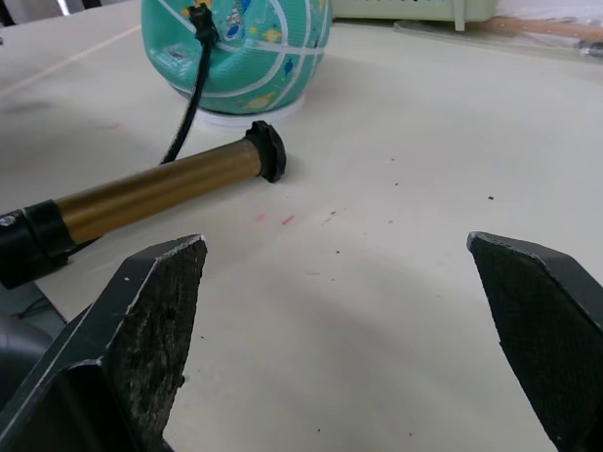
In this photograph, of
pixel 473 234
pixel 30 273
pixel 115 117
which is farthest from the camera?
pixel 115 117

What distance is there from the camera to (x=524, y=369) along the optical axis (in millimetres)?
78

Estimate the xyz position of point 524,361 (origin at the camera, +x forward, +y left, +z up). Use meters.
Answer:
(0.078, -0.046, -0.028)

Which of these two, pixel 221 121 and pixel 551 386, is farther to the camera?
pixel 221 121

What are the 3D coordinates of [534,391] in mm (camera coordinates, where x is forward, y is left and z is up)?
(75, -46, -33)

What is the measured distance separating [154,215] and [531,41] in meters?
0.518

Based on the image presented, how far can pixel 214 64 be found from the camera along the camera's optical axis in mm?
297

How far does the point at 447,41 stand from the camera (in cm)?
51.7

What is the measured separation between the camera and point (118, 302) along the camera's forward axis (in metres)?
0.064

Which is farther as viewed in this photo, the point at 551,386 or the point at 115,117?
the point at 115,117

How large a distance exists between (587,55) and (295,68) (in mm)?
382

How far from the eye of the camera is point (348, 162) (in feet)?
1.006

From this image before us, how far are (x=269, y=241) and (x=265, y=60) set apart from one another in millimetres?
145

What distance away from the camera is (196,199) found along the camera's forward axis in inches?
11.03

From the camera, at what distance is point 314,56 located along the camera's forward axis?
0.322 metres

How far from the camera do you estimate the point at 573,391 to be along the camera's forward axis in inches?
2.53

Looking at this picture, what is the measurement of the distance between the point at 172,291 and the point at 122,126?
34.5 centimetres
